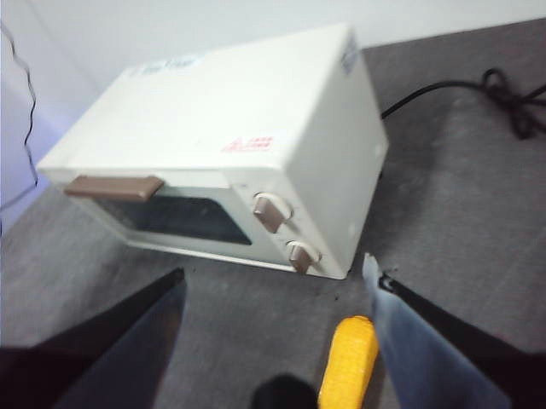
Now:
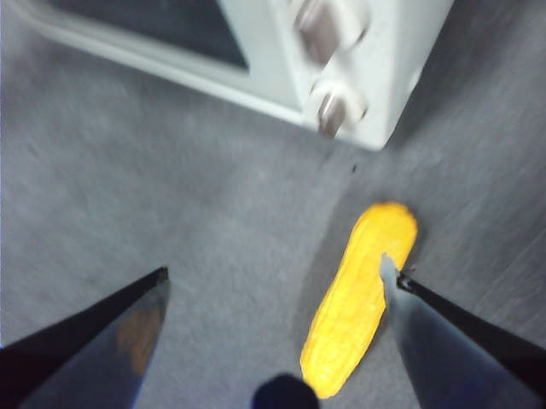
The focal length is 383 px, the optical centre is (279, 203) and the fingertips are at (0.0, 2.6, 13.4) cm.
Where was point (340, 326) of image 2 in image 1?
out of view
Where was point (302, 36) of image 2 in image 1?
[258, 217]
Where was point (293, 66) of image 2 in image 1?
[270, 236]
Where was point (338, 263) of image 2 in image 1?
[326, 364]
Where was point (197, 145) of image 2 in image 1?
[229, 301]
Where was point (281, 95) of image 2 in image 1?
[274, 255]
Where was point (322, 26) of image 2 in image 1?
[270, 211]
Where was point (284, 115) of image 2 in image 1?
[281, 268]
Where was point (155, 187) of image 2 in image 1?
[202, 337]
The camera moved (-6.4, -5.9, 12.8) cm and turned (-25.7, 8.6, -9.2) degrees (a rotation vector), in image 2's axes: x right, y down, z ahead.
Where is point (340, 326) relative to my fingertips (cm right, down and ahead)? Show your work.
In image 1: out of view, so can't triangulate
Depth by eye ~ 24.0 cm
Right of the camera = (x - centre x) * depth / focal length = (340 - 279) * 24.0 / 383 = 3.8 cm
Down from the camera = (y - centre y) * depth / focal length = (326 - 203) * 24.0 / 383 = 7.7 cm
Offset = (right, down, depth) - fingertips = (3.8, 7.7, 24.0) - (0.0, 2.6, 13.4) = (3.8, 5.1, 10.6) cm
Between the fingers? no
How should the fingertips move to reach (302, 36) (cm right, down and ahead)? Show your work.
In image 1: (258, 217)
Lens distortion: small
Without the rotation = (258, 217) rotated by (25.7, -8.6, 9.2) degrees = (207, 25)
Shift in x = 207 - 302 = -95 px
Pixels from centre = 207 - 279 = -72 px
Depth = (focal length * move right - pixels from centre * move ahead) / shift = (383 * (-6.4) - (-72) * 12.8) / (-95) = (-2451.2 - (-921.6)) / (-95) = -1529.6 / (-95) = 16.1 cm
Right of the camera = (x - centre x) * depth / focal length = (302 - 279) * 16.1 / 383 = 1.0 cm
Down from the camera = (y - centre y) * depth / focal length = (36 - 203) * 16.1 / 383 = -7.0 cm
Offset = (right, down, depth) - fingertips = (1.0, -7.0, 16.1) - (0.0, 2.6, 13.4) = (1.0, -9.6, 2.7) cm
Between the fingers? no
